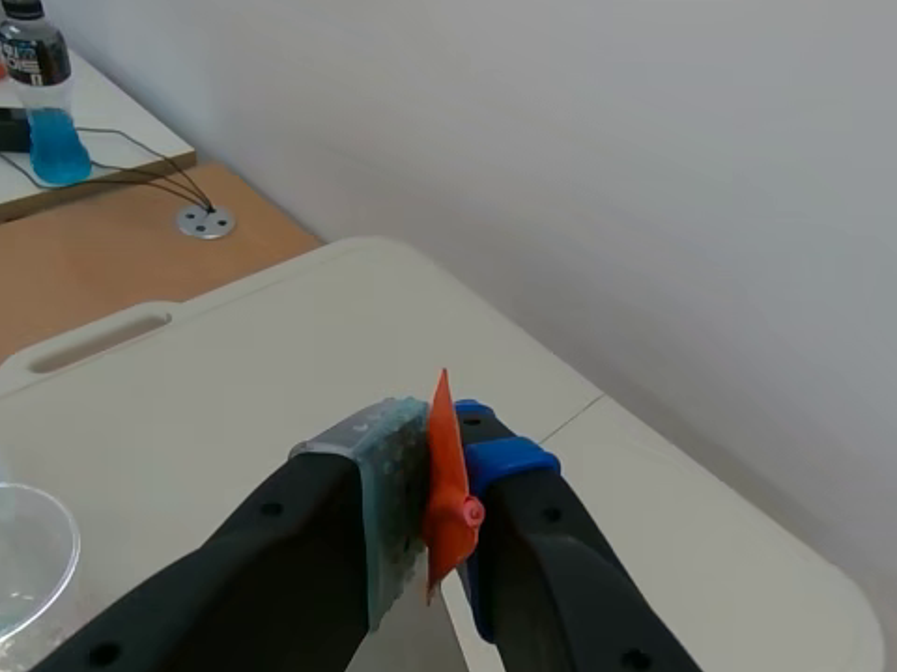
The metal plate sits ninety-six centimetres from the camera.
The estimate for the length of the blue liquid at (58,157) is nine centimetres.
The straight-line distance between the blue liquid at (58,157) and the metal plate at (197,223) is nineteen centimetres.
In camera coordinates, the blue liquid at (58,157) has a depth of ninety-three centimetres.
